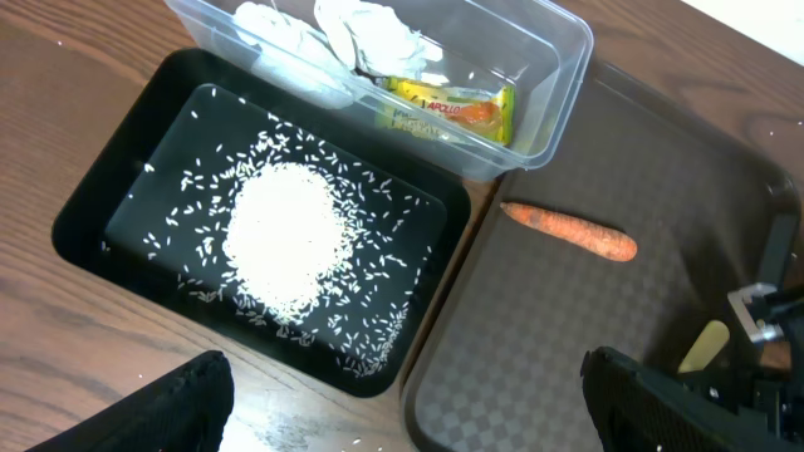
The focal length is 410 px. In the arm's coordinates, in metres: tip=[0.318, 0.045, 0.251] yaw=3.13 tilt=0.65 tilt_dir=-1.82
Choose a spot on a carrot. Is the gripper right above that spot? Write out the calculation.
Carrot: at (598, 239)
Going straight down, the gripper lands at: (349, 316)
Error right in the picture ≈ 0.228 m
Error up in the picture ≈ 0.073 m
Picture right, in the arm's axes = (cos(yaw), sin(yaw)) = (cos(3.13), sin(3.13)) = (-1.000, 0.012)
Picture up, in the arm's axes = (-sin(yaw), cos(yaw)) = (-0.012, -1.000)
Move = error right × picture right + error up × picture up = 0.228 × (-1.000, 0.012) + 0.073 × (-0.012, -1.000) = (-0.229, -0.070) m
Goal = tip + move = (0.318, 0.045) + (-0.229, -0.070) = (0.089, -0.025) m
Distance to move = √((-0.229)² + (-0.070)²) = 0.239 m
Lined up (within 0.02 m)? 0.239 ≥ 0.02, so no
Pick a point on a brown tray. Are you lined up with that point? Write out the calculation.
Brown tray: at (646, 173)
Going straight down, the gripper lands at: (349, 316)
Error right in the picture ≈ 0.296 m
Error up in the picture ≈ 0.144 m
Picture right, in the arm's axes = (cos(yaw), sin(yaw)) = (cos(3.13), sin(3.13)) = (-1.000, 0.012)
Picture up, in the arm's axes = (-sin(yaw), cos(yaw)) = (-0.012, -1.000)
Move = error right × picture right + error up × picture up = 0.296 × (-1.000, 0.012) + 0.144 × (-0.012, -1.000) = (-0.298, -0.140) m
Goal = tip + move = (0.318, 0.045) + (-0.298, -0.140) = (0.020, -0.095) m
Distance to move = √((-0.298)² + (-0.140)²) = 0.329 m
Lined up (within 0.02 m)? 0.329 ≥ 0.02, so no
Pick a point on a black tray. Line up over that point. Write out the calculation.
Black tray: at (205, 107)
Going straight down, the gripper lands at: (349, 316)
Error right in the picture ≈ -0.131 m
Error up in the picture ≈ 0.176 m
Picture right, in the arm's axes = (cos(yaw), sin(yaw)) = (cos(3.13), sin(3.13)) = (-1.000, 0.012)
Picture up, in the arm's axes = (-sin(yaw), cos(yaw)) = (-0.012, -1.000)
Move = error right × picture right + error up × picture up = -0.131 × (-1.000, 0.012) + 0.176 × (-0.012, -1.000) = (0.129, -0.178) m
Goal = tip + move = (0.318, 0.045) + (0.129, -0.178) = (0.447, -0.133) m
Distance to move = √(0.129² + (-0.178)²) = 0.220 m
Lined up already (within 0.02 m)? 0.220 ≥ 0.02, so no
